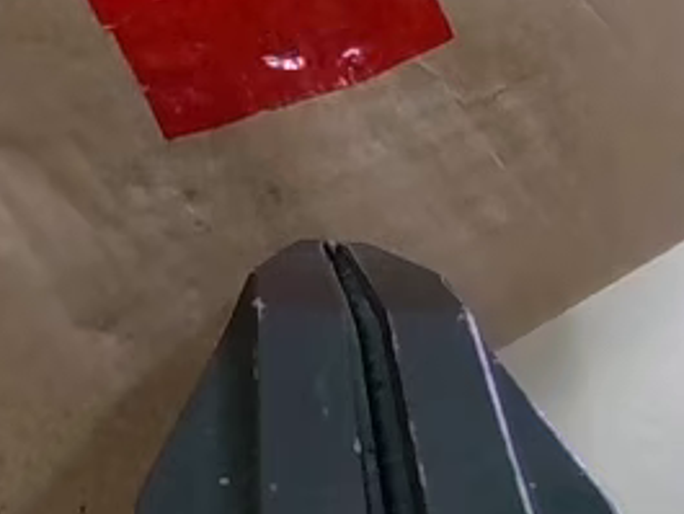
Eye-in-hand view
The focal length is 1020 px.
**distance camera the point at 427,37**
5.0 inches.

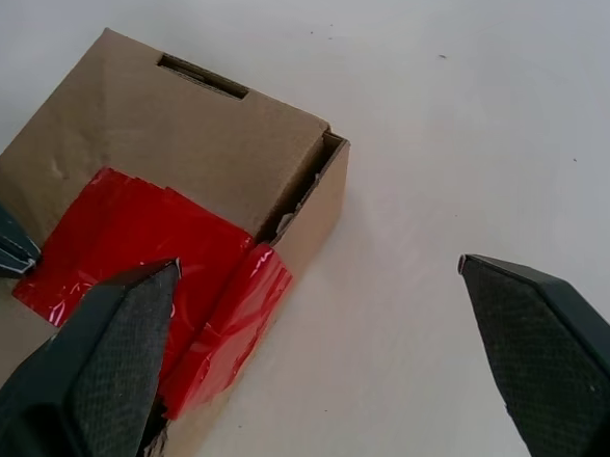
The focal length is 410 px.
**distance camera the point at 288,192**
5.1 inches.

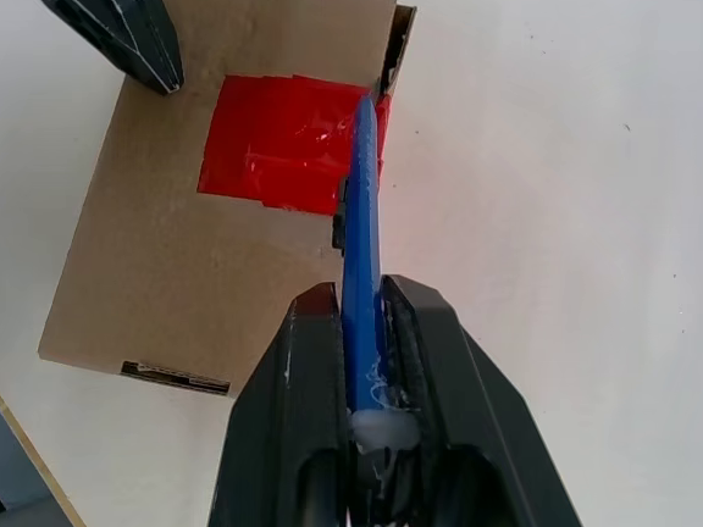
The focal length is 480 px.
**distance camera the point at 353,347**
2.9 inches.

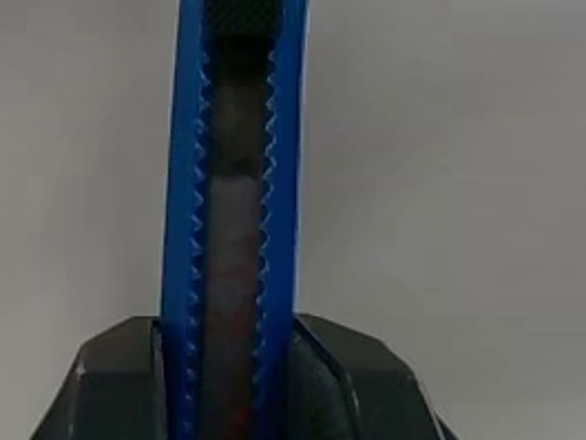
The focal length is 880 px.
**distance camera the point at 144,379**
2.9 inches.

